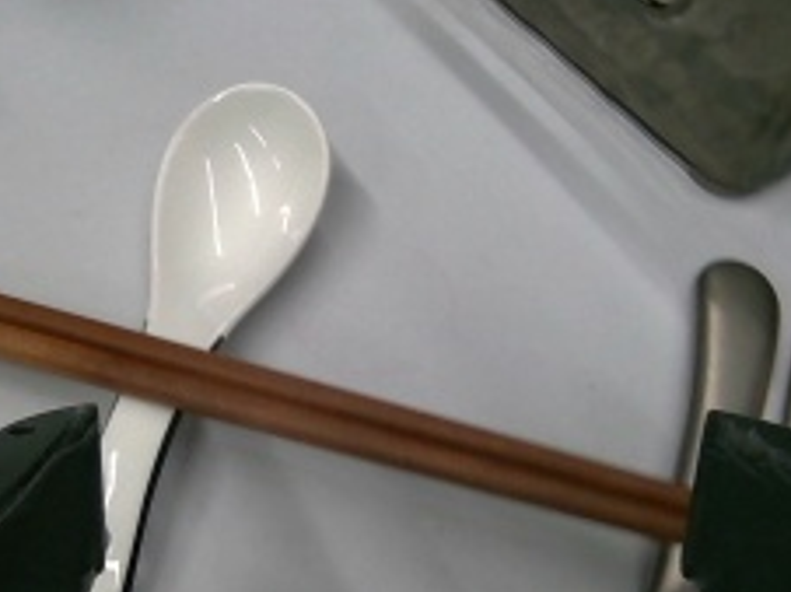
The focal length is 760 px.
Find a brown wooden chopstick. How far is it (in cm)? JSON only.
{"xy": [218, 387], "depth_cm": 14.7}
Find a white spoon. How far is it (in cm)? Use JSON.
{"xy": [243, 169], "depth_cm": 18.4}
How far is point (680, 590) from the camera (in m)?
0.14
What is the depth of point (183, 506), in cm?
15.7
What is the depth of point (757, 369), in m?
0.16
